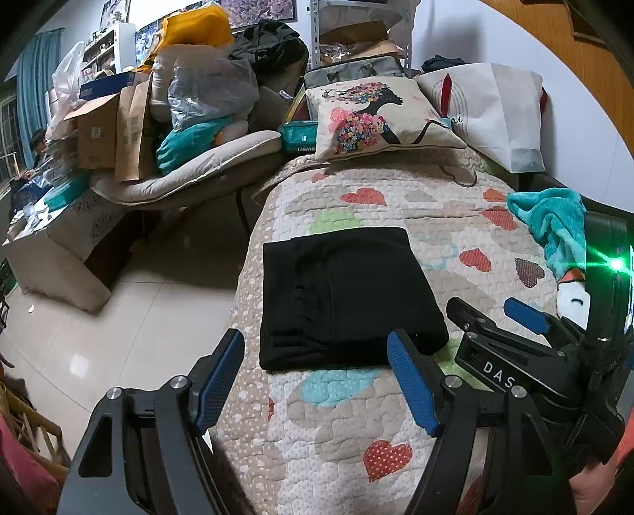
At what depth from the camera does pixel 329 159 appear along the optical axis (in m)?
0.54

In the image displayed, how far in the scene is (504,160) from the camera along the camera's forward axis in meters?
0.50

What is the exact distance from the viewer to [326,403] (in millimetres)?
220

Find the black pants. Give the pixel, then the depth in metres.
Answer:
(341, 297), 0.257 metres

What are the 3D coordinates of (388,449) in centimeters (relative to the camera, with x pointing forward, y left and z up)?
(17.6, -6.7, -17.2)

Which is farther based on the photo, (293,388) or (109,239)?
(109,239)

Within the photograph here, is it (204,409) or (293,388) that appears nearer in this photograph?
(204,409)

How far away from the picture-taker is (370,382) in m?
0.23

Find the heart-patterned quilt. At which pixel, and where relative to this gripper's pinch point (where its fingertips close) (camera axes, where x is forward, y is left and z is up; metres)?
(396, 206), offset (0.338, -0.163, 0.158)

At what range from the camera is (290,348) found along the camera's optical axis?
0.24 meters

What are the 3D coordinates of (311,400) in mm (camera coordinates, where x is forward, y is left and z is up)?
(225, 6, -137)

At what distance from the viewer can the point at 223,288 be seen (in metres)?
0.82

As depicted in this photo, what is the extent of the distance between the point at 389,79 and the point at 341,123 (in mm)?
300

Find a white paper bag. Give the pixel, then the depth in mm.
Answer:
[495,111], 441 mm

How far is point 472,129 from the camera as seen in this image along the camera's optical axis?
54.4 cm

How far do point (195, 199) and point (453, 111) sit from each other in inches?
32.56

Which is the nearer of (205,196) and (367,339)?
(367,339)

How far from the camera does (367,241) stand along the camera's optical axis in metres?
0.31

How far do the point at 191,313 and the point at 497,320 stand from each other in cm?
83.3

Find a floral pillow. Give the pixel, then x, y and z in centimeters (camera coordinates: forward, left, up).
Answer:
(380, 115), at (49.7, -15.6, 36.9)

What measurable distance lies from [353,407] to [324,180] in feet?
1.57
